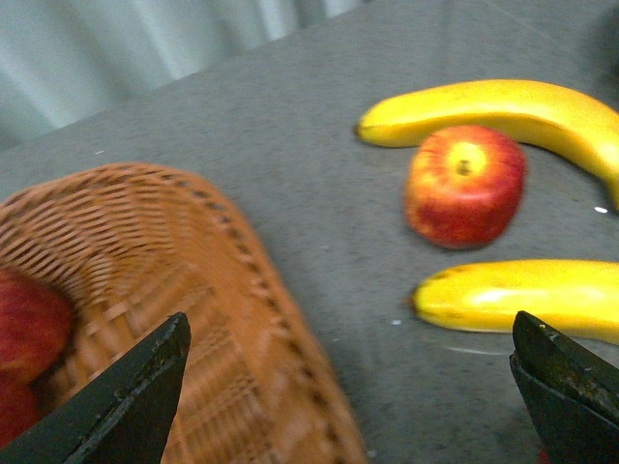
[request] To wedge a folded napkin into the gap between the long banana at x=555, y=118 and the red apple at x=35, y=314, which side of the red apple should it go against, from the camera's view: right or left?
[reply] right
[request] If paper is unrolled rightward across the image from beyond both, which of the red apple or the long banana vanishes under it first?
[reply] the red apple
